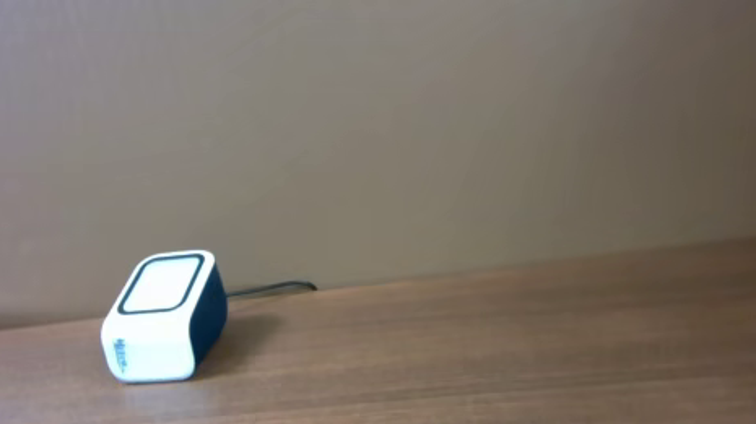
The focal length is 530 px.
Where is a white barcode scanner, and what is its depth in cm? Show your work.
Position in the image: (168, 317)
Opposite edges: (105, 320), (226, 312)
Span in pixels = √((226 − 105)² + (320 − 312)²) = 121 px
Physical span ≈ 11.3 cm
Depth = focal length × physical span / span in pixels = 530 × 11.3 / 121 = 49.5 cm
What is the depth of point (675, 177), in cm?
58.9
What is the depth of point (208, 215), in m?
0.611
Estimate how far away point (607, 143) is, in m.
0.572
